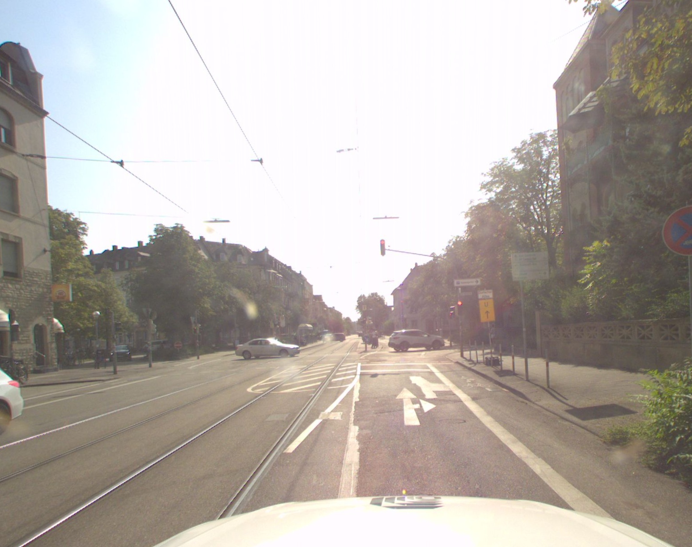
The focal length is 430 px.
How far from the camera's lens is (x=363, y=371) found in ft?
55.5

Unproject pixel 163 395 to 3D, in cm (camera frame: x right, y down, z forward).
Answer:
(-522, 352, 1306)

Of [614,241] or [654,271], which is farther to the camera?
[654,271]

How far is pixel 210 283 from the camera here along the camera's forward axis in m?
47.6

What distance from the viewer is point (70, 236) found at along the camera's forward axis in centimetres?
4394

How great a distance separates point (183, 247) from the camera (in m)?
46.0

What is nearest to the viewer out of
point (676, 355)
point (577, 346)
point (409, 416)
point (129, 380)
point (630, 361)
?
point (409, 416)

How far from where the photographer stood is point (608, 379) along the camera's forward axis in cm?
989

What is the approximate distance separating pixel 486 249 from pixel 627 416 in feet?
81.0

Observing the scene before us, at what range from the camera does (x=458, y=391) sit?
10540mm

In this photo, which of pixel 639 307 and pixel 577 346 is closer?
pixel 639 307

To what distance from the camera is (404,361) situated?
71.3 feet

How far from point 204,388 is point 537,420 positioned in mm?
10747

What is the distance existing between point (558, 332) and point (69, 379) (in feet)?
73.7

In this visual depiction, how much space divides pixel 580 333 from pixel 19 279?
2834cm

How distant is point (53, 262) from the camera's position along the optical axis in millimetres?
34616

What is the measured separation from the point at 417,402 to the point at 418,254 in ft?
50.4

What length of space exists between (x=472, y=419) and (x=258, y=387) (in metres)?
7.81

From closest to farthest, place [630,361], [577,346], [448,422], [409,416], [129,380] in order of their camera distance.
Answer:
[448,422] → [409,416] → [630,361] → [577,346] → [129,380]

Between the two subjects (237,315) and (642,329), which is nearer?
(642,329)

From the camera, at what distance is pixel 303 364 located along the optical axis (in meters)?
23.2

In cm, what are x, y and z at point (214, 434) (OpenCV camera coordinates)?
(-204, 253, 692)

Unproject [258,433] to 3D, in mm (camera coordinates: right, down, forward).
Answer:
(-1334, 2480, 6765)
